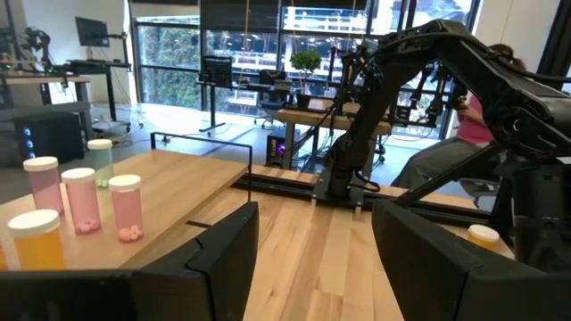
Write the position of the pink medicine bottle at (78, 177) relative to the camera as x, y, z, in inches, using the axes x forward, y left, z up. (10.6, 7.8, -0.6)
